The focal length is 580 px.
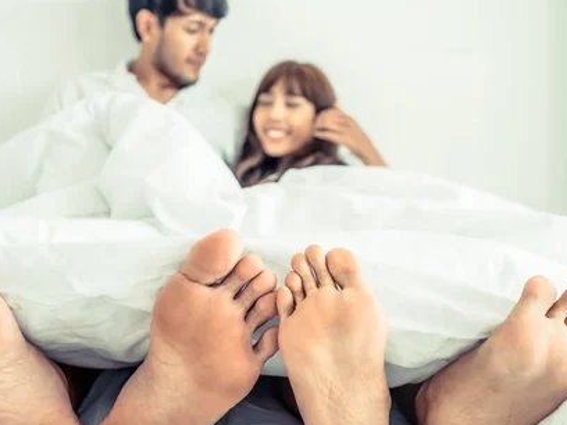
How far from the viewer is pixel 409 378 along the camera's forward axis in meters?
0.55

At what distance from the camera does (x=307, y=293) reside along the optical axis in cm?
49

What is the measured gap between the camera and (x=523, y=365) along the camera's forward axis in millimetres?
473

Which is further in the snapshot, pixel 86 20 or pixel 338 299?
pixel 86 20

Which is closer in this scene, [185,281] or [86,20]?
[185,281]

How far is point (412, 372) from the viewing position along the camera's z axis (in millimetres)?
542

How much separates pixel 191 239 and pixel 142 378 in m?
0.13

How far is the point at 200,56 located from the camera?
1.26 meters

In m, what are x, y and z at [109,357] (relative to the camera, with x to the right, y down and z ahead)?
(-0.17, 0.14, 0.54)

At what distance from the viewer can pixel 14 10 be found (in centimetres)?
118

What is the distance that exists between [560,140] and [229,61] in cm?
75

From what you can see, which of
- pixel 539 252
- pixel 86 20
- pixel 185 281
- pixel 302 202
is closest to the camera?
pixel 185 281

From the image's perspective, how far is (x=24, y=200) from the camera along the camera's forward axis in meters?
0.87

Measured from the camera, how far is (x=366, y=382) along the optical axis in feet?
1.60

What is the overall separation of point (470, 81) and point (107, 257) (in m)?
1.07

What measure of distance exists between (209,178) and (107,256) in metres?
0.31

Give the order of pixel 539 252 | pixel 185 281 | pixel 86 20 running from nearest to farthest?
pixel 185 281, pixel 539 252, pixel 86 20

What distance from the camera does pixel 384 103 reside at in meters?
1.33

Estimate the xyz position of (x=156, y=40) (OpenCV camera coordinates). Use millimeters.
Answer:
(-276, -372, 1234)

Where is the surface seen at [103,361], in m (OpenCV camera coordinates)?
(-0.18, 0.15, 0.56)

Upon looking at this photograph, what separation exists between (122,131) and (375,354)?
52 cm

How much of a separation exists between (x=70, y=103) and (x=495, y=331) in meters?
0.95

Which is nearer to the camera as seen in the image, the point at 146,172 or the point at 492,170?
the point at 146,172
